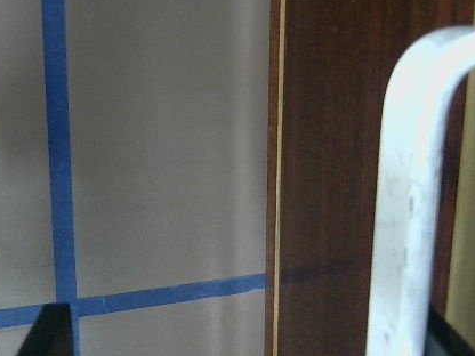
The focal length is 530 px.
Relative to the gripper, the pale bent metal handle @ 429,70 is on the right.
